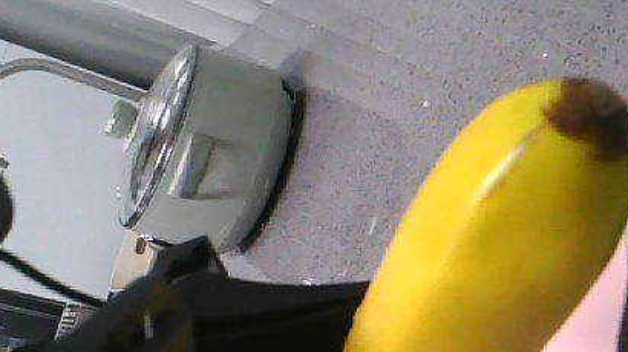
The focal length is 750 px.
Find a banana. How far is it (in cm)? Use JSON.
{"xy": [510, 227], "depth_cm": 13.2}
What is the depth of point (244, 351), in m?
0.209
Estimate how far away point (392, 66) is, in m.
0.722
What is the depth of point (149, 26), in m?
1.553
